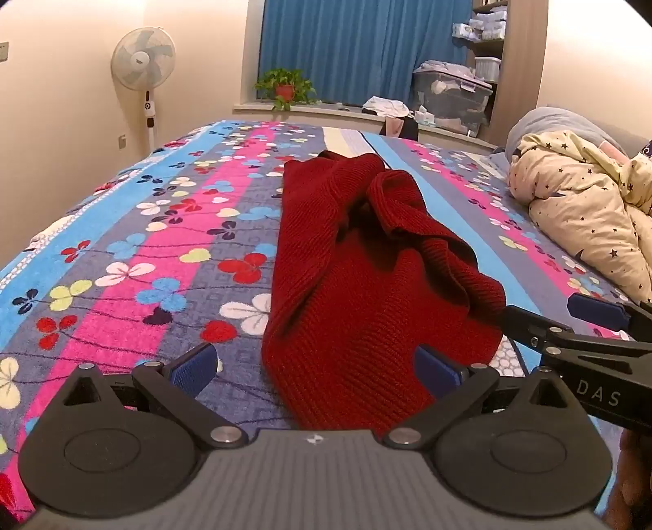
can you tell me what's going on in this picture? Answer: a crumpled red knit garment lies on a bed with a colourful flowered cover, with black gripper parts in front and a fan, a potted plant and blue curtains behind.
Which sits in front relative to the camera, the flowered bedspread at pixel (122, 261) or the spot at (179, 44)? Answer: the flowered bedspread at pixel (122, 261)
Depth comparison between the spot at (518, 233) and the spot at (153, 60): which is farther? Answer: the spot at (153, 60)
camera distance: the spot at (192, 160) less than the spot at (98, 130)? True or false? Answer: true
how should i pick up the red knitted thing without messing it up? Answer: pinch a thick fold of it gently and lift slowly so the knit doesn't snag or stretch.
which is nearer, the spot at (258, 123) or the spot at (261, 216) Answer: the spot at (261, 216)
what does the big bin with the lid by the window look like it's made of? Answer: see-through plastic
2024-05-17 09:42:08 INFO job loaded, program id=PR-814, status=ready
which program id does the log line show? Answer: the log line shows program id PR-814.
